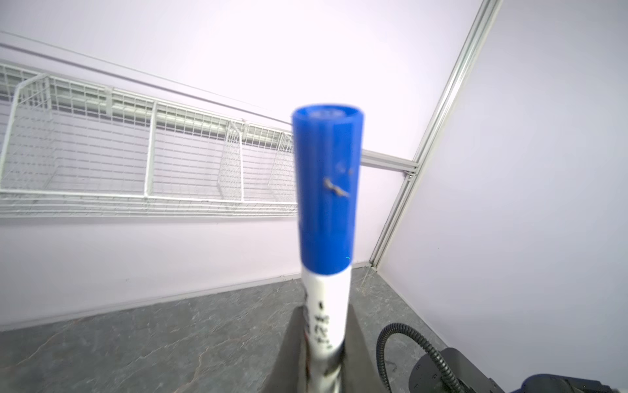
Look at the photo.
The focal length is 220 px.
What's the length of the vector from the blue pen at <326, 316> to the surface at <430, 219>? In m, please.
0.817 metres

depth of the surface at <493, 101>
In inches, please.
26.3 inches

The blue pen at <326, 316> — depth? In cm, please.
6.4 centimetres

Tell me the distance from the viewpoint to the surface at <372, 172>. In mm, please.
722 millimetres

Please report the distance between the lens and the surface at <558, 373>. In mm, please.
499 millimetres

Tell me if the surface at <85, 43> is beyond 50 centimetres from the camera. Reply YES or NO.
NO

